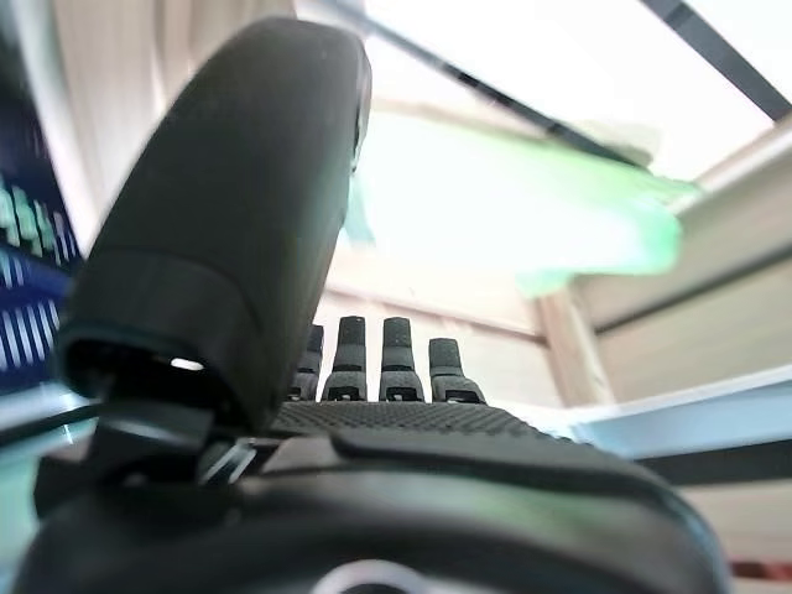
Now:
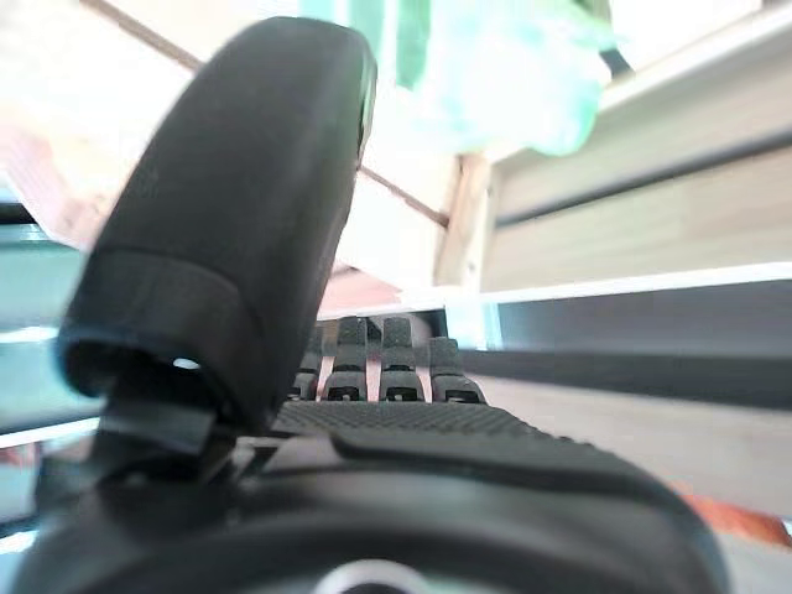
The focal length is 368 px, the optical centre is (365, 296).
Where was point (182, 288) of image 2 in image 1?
on the gripper
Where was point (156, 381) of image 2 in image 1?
on the gripper
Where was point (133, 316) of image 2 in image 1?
on the gripper
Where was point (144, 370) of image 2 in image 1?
on the gripper
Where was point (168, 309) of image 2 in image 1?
on the gripper
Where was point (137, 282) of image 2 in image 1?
on the gripper
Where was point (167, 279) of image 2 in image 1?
on the gripper
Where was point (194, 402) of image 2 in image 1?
on the gripper
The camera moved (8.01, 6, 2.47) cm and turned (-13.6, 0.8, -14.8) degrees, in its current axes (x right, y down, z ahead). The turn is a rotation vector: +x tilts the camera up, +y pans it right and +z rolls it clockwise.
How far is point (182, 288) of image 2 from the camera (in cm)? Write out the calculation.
Match in image 1: it moves with the camera, so can't triangulate
Estimated depth ≈ 5.0 cm
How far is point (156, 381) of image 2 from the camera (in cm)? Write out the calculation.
Match in image 1: it moves with the camera, so can't triangulate
Estimated depth ≈ 5.3 cm
